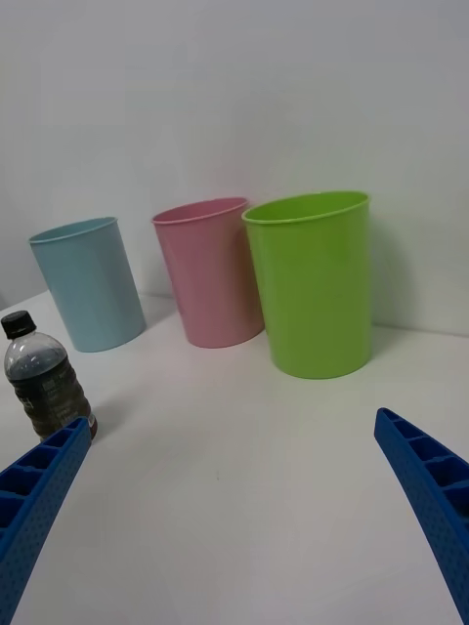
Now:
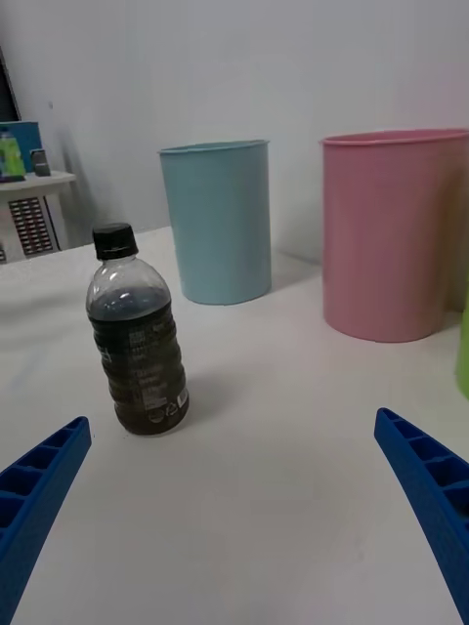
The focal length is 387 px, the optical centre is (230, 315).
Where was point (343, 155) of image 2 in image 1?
[166, 230]
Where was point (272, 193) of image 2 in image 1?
[131, 250]
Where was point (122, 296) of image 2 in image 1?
[32, 359]
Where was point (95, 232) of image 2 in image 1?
[3, 322]
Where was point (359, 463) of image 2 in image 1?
[214, 426]
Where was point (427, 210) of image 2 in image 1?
[228, 256]
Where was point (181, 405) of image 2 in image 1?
[91, 426]
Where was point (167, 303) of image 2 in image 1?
[65, 357]
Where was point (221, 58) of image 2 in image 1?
[64, 149]
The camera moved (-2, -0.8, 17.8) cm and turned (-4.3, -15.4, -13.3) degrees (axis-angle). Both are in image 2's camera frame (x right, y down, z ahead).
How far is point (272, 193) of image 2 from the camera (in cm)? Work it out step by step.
Match in image 1: (131, 250)
Lens distortion: small
With the camera's turn undone = (131, 250) rotated by (4.3, 15.4, 13.3) degrees = (256, 213)
Disparity in y = 213 - 193 = 20 px
Pixels from centre = 213 - 315 = -102 px
Depth = (focal length × move down - pixels from centre × move ahead) / disparity = (387 × (-0.8) - (-102) × 17.8) / 20 = (-309.6 - (-1815.6)) / 20 = 1506 / 20 = 75.3 cm
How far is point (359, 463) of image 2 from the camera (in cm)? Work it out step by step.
Match in image 1: (214, 426)
Lens distortion: small
With the camera's turn undone = (214, 426) rotated by (4.3, 15.4, 13.3) degrees = (296, 402)
Disparity in x = 296 - 359 = -63 px
Pixels from centre = 296 - 230 = 66 px
Depth = (focal length × move right - pixels from centre × move ahead) / disparity = (387 × (-2) - 66 × 17.8) / (-63) = (-774 - 1174.8) / (-63) = -1948.8 / (-63) = 30.9 cm
